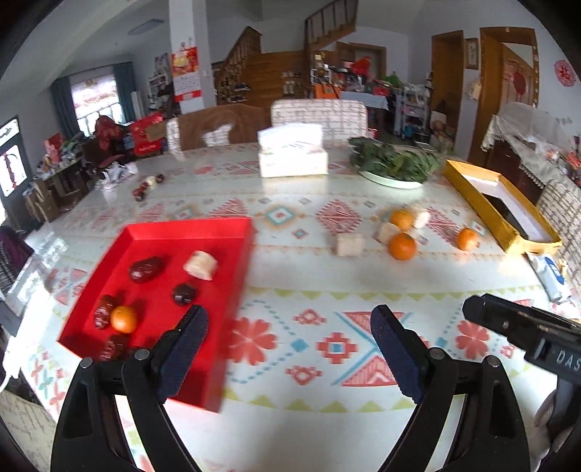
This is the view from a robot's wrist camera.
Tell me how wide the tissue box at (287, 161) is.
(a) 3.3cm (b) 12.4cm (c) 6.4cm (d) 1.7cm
(c) 6.4cm
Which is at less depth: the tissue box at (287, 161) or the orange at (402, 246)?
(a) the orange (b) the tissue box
(a) the orange
